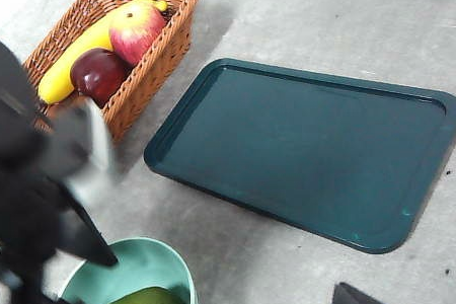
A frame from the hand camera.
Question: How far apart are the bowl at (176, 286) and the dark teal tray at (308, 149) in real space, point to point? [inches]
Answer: ~6.8 inches

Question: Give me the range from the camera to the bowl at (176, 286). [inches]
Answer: 15.0 inches.

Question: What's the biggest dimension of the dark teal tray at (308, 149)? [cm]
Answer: It's 27.0 centimetres long.

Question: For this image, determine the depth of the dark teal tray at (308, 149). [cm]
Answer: Around 42.0 centimetres.

